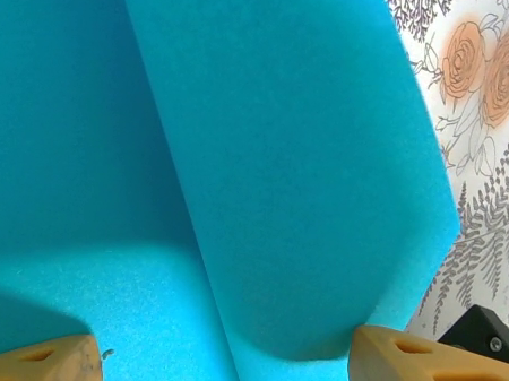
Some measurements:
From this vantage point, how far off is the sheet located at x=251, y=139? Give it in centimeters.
8.3 centimeters.

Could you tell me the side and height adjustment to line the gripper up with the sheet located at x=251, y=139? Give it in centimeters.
0.5 centimeters right; 4.4 centimeters up.

